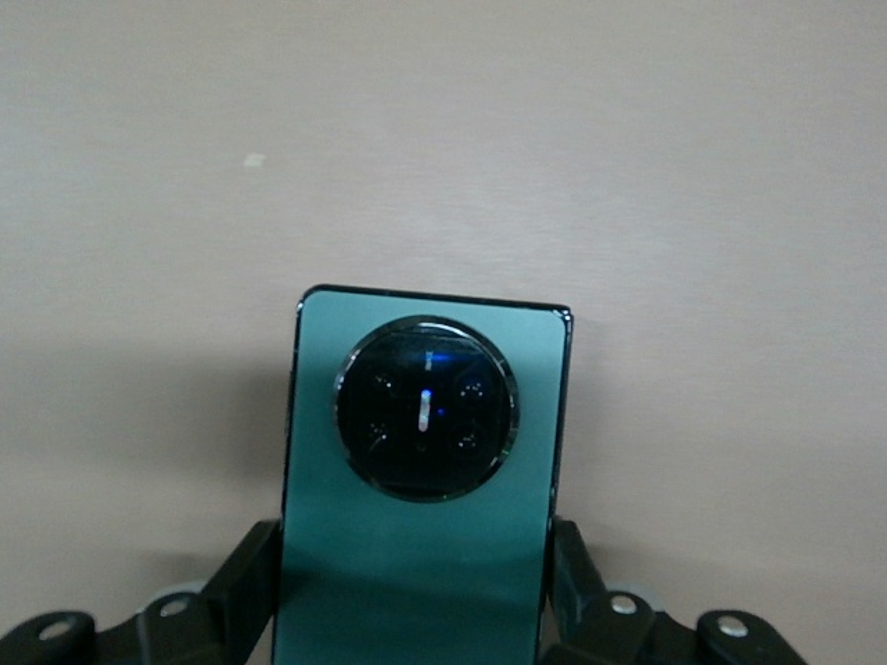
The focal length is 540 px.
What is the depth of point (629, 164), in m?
0.149
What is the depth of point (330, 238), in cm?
14.7
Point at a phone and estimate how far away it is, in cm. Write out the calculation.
Location: (423, 456)
Opposite edges: (286, 473), (555, 496)
Size in pixels = sqrt((555 - 286)^2 + (496 - 473)^2) = 270 px
Real size: about 6.8 cm
Depth = focal length * real size / size in pixels = 540 * 6.8 / 270 = 13.6 cm
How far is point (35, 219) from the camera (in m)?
0.144
